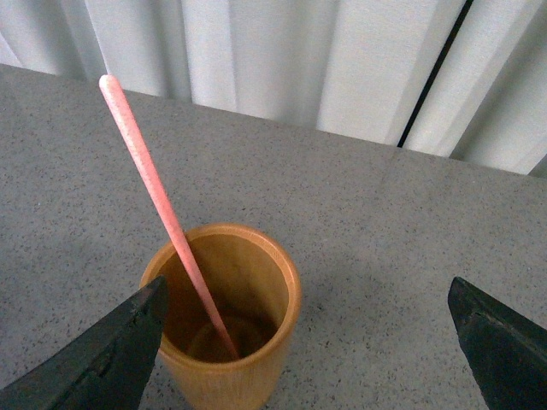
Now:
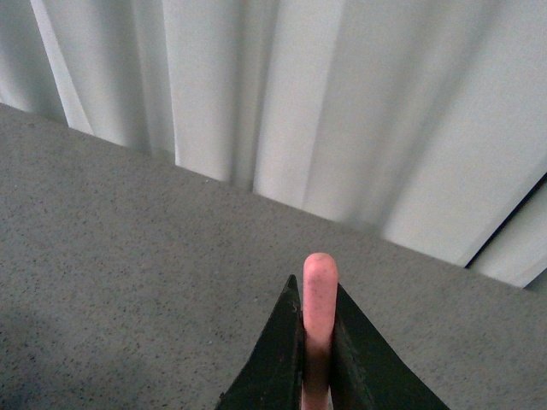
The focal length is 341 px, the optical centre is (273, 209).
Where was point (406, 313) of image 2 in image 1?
[335, 183]
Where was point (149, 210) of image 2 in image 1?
[86, 126]
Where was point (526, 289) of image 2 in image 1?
[448, 157]
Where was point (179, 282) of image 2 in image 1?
[119, 179]
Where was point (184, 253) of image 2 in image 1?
[122, 156]
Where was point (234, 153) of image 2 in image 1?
[165, 65]
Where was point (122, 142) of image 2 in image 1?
[54, 71]
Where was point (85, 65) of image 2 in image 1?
out of view
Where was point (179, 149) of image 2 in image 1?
[109, 66]
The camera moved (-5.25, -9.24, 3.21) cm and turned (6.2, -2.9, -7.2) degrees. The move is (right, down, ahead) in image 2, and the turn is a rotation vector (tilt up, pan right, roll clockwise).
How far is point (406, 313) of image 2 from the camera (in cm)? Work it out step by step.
Match in image 1: (335, 183)
Lens distortion: small
With the camera's turn undone = (335, 183) rotated by (-6.2, 2.9, 7.2) degrees = (353, 229)
Disparity in y = 229 - 313 = -84 px
Pixels from centre = 229 - 209 = 20 px
Depth = (focal length · move down - pixels from centre · move ahead) / disparity = (341 · (-9.24) - 20 · 3.21) / (-84) = (-3150.84 - 64.2) / (-84) = -3215.04 / (-84) = 38.3 cm
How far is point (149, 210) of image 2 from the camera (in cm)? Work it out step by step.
Match in image 1: (86, 126)
Lens distortion: small
With the camera's turn undone = (86, 126) rotated by (-6.2, 2.9, 7.2) degrees = (121, 145)
Disparity in y = 145 - 210 = -65 px
Pixels from centre = 145 - 209 = -64 px
Depth = (focal length · move down - pixels from centre · move ahead) / disparity = (341 · (-9.24) - (-64) · 3.21) / (-65) = (-3150.84 - (-205.44)) / (-65) = -2945.4 / (-65) = 45.3 cm
